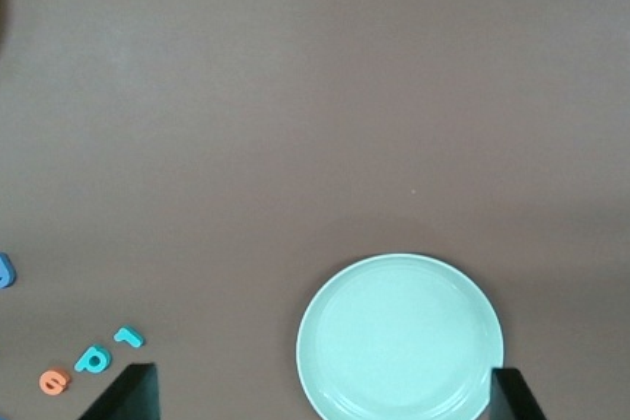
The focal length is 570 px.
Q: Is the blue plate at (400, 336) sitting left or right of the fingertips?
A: Right.
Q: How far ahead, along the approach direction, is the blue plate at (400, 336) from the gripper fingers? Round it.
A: About 15 inches.
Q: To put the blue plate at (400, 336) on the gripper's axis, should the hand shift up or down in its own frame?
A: Down.
